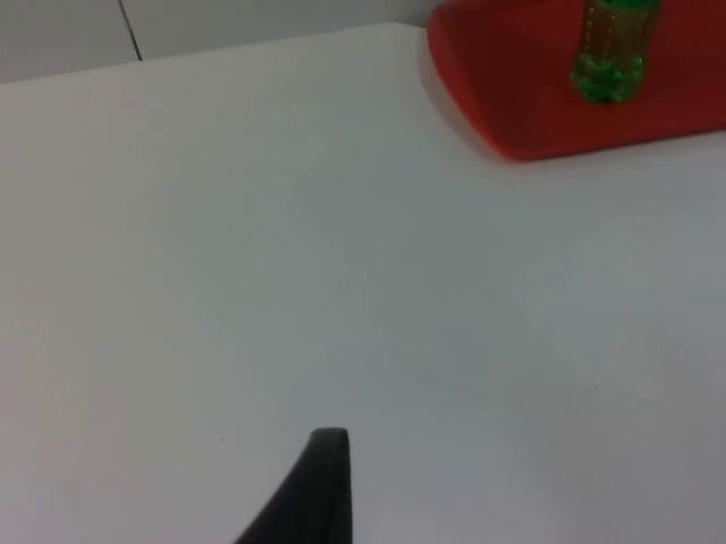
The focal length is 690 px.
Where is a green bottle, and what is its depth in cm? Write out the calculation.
Location: (608, 65)
Edges: (579, 41), (645, 54)
Apparent size = √((645 - 579)² + (54 - 41)²) = 67 px
Physical size ≈ 5.7 cm
Distance = focal length · physical size / apparent size = 690 · 5.7 / 67 = 58.7 cm
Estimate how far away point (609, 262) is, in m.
0.53
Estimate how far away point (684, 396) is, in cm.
45.2
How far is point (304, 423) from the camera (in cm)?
44.9
